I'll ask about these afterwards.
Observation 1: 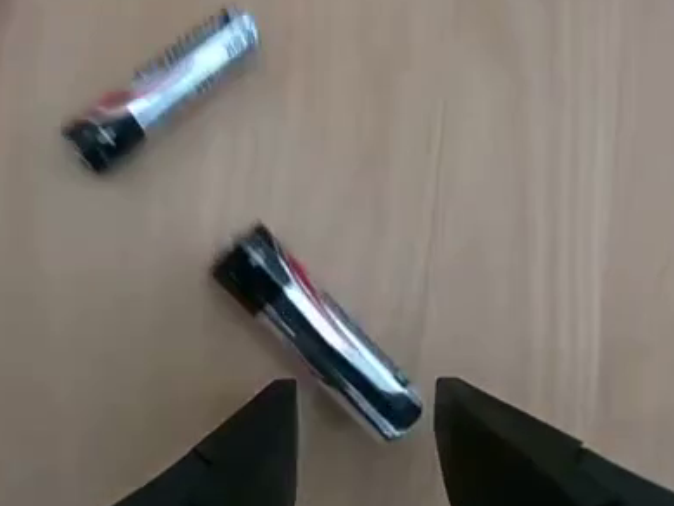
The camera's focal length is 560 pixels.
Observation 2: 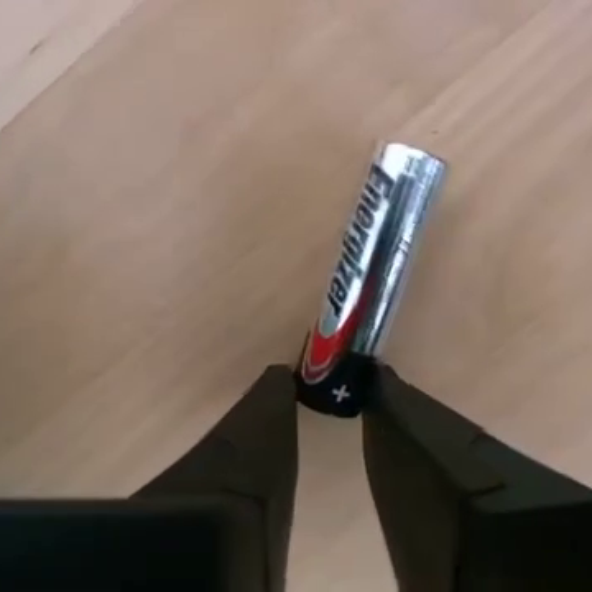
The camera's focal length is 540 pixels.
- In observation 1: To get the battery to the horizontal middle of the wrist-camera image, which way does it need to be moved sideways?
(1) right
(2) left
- (1)
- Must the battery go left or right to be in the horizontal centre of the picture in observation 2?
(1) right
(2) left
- (2)
